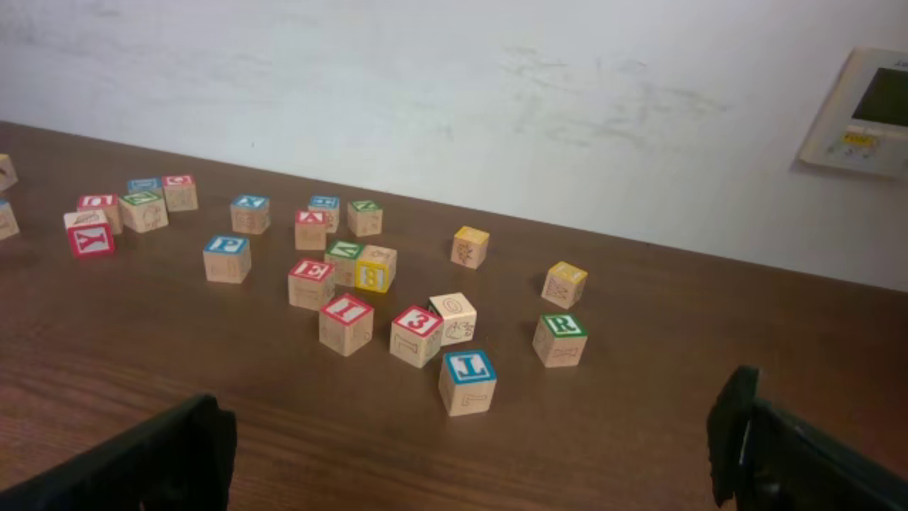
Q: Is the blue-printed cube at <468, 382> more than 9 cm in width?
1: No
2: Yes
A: 1
